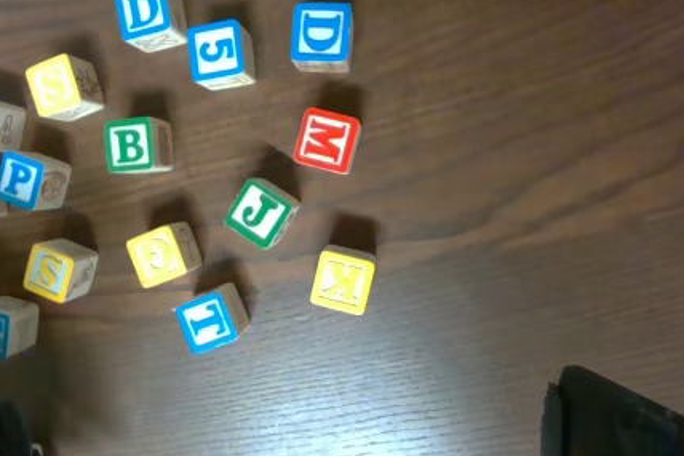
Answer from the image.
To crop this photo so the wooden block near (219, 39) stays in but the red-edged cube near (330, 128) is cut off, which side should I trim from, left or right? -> right
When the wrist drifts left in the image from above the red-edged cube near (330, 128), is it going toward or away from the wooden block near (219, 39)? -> toward
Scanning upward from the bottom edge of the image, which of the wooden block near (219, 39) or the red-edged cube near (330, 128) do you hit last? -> the wooden block
